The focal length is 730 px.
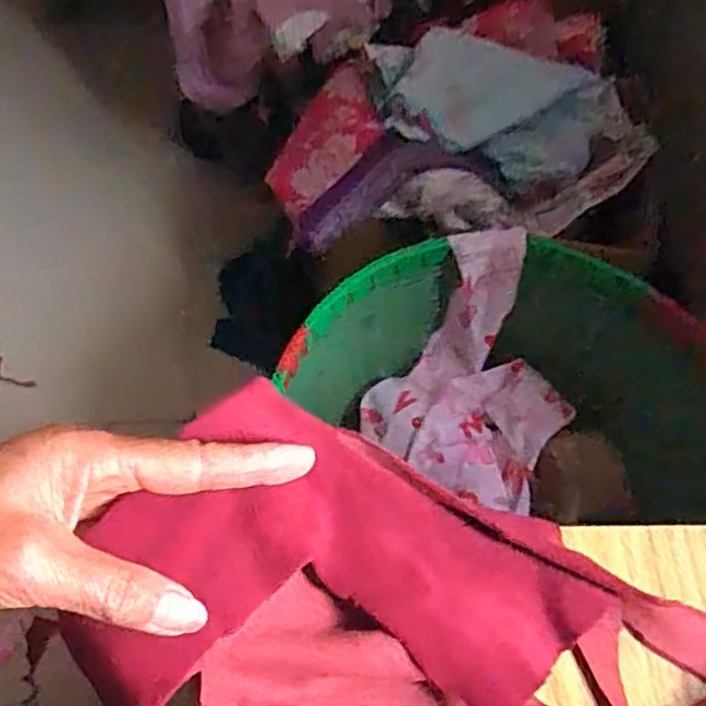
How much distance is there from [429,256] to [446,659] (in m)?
0.581

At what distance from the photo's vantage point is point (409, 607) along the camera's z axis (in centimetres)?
27.1

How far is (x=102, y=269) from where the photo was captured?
167.5 cm

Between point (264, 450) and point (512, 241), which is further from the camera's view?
point (512, 241)

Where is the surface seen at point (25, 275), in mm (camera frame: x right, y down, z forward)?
(-763, -172, 1670)

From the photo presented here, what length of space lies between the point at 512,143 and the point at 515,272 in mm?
227

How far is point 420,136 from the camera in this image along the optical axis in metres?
0.940

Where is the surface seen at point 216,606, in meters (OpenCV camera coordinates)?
(-0.051, 0.095, 0.256)

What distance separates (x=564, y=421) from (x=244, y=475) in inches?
26.25

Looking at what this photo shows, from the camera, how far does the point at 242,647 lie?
10.12 inches

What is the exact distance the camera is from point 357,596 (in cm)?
27.0

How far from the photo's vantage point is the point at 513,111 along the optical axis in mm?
986

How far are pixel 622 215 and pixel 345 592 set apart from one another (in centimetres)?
88.9

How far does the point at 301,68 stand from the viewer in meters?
1.117

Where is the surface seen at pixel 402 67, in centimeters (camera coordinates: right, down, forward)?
(4.7, -32.1, 97.0)

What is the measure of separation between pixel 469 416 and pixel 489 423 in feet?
0.097

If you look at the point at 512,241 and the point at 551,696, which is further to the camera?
the point at 512,241

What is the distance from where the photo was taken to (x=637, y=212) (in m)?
1.058

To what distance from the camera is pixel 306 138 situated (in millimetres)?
1006

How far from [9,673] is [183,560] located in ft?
2.620
